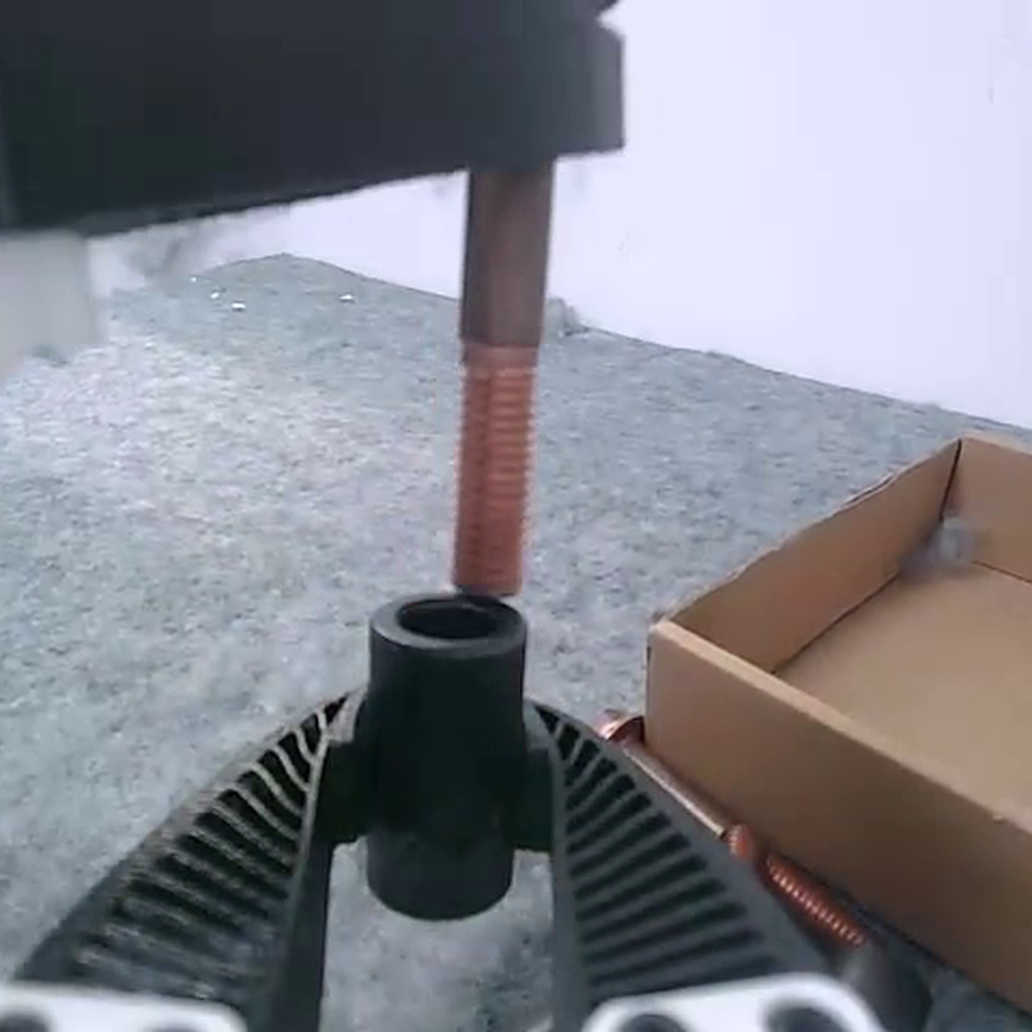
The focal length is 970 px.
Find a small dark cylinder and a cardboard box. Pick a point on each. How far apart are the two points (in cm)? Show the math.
Small dark cylinder: pixel (441, 732), depth ≈ 10.9 cm
Cardboard box: pixel (1011, 818), depth ≈ 16.0 cm
Gap across the image ≈ 9.4 cm
Depth gap = 16.0 − 10.9 = 5.1 cm
Straight-line distance = √(gap across the image² + depth gap²) = √(9.4² + 5.1²) = 10.7 cm
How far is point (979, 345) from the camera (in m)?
0.405
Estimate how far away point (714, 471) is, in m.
0.369
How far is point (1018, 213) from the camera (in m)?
0.379
